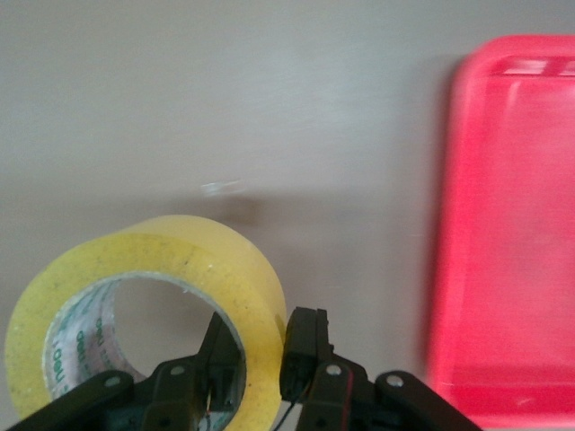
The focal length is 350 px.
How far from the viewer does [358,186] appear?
0.974ft

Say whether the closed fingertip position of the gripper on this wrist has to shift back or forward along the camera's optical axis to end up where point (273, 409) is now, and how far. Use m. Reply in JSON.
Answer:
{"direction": "back", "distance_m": 0.033}

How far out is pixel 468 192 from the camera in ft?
0.978

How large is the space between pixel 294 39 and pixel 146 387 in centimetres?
26.0

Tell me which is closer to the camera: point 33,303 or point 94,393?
point 94,393

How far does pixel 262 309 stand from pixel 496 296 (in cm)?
27.9

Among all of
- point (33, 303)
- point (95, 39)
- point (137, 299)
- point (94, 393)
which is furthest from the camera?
point (137, 299)

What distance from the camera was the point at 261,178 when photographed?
29.4 centimetres

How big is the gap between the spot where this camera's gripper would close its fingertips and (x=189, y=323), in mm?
176

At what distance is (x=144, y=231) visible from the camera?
127 millimetres

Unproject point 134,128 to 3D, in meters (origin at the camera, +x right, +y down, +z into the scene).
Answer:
(-0.127, -0.072, 0.283)

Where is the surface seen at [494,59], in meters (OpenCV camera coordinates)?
(0.150, -0.115, 0.252)

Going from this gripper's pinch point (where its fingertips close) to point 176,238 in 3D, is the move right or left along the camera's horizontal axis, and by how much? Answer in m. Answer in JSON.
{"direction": "left", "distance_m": 0.029}

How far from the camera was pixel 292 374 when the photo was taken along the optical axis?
115mm

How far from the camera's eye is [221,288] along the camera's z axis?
4.92 inches

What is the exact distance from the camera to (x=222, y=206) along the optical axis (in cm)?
29.7

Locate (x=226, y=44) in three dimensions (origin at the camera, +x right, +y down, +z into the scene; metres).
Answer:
(-0.050, -0.137, 0.273)

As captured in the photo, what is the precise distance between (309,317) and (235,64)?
215mm

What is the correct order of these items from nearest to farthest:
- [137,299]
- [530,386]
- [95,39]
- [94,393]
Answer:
[94,393]
[95,39]
[137,299]
[530,386]

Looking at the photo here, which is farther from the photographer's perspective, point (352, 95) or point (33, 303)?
point (352, 95)

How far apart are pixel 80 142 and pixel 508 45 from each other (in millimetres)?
341

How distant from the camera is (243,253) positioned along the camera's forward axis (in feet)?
0.476

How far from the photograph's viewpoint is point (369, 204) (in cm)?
30.0

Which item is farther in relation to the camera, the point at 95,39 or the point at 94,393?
the point at 95,39

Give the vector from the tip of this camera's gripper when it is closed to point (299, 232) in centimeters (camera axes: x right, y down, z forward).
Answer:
(1.9, -4.7, 14.0)

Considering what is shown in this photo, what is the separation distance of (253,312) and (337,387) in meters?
0.040

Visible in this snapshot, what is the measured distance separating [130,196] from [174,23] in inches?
5.62
